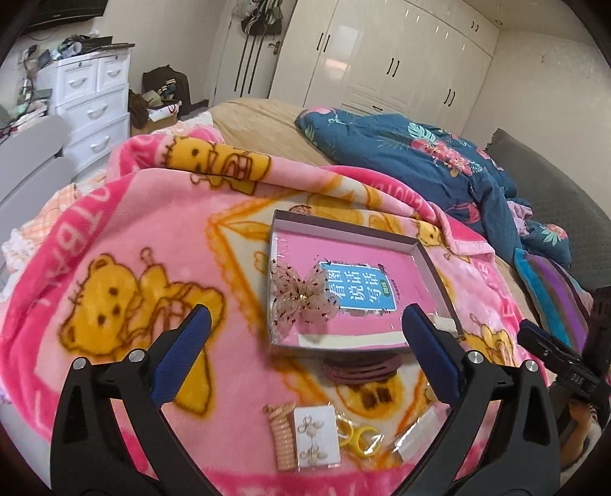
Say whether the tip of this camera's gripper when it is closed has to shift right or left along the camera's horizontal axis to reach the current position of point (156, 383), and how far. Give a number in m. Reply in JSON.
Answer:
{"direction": "left", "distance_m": 0.049}

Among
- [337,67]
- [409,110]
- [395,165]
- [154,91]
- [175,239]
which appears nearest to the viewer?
[175,239]

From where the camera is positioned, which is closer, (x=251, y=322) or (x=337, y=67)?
(x=251, y=322)

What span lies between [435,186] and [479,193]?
0.202m

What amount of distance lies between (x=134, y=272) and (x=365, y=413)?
335 millimetres

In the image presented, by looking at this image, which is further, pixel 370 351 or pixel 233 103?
pixel 233 103

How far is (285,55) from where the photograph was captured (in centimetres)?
189.1

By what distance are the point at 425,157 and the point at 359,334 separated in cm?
56.1

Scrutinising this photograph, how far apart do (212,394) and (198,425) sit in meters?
0.038

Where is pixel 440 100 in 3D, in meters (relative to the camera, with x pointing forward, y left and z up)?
(2.058, -1.594, 1.687)

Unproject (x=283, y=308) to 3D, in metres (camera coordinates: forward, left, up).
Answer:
(0.262, 0.024, -0.074)

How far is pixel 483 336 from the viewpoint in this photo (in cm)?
33.9

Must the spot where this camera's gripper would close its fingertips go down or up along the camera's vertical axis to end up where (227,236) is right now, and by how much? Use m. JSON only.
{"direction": "up", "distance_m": 0.045}

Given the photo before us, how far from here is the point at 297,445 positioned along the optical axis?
0.156 meters

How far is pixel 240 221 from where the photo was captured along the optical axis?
381 millimetres

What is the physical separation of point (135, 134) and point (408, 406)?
1.691 metres

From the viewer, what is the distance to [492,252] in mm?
568

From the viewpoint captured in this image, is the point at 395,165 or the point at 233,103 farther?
the point at 233,103

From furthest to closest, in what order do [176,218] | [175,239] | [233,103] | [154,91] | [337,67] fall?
[337,67], [154,91], [233,103], [176,218], [175,239]

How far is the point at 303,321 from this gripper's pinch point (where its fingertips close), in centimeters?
16.6

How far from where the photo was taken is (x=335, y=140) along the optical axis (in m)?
0.719

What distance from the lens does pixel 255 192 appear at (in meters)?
0.461

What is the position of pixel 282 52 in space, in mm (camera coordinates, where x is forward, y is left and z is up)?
(1871, 238, 2017)

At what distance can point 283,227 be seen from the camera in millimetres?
397

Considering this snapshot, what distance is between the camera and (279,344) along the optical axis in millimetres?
215

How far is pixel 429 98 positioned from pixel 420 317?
295.9 centimetres

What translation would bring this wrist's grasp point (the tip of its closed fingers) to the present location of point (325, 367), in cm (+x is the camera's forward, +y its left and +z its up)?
(10.1, -2.2, -10.0)
